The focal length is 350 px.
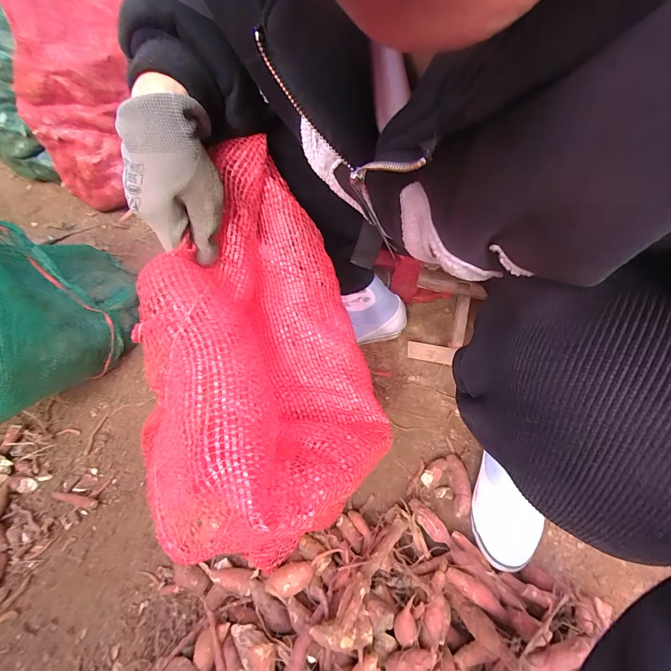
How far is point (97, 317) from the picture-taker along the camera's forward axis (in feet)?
2.251

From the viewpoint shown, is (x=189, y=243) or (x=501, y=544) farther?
(x=501, y=544)

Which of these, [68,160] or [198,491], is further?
[68,160]

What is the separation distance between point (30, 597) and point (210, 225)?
0.557 meters

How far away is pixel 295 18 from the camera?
17.9 centimetres

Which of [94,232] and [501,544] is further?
[94,232]

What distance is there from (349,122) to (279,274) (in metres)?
0.183

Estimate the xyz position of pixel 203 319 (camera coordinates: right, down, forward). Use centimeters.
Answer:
(-11.1, -1.4, 29.4)

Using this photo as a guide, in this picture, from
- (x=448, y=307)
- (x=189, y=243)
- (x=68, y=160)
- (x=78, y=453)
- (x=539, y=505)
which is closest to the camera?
(x=539, y=505)

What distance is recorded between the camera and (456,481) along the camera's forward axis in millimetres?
503

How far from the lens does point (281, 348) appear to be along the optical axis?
376 mm

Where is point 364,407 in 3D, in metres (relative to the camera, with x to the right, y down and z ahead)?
(0.030, 0.076, 0.369)

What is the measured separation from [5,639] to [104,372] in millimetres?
390

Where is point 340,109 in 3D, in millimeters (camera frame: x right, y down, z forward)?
(3, -130, 202)

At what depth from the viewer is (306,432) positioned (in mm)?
329

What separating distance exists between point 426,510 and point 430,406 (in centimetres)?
17.4

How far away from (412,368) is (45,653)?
629 millimetres

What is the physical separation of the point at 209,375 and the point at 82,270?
0.626 metres

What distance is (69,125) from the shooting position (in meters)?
0.855

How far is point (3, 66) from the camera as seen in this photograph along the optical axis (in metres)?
0.847

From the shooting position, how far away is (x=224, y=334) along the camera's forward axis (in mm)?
297

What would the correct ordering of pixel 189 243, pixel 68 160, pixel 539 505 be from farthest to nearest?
pixel 68 160, pixel 189 243, pixel 539 505

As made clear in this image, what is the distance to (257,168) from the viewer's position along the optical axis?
13.27 inches
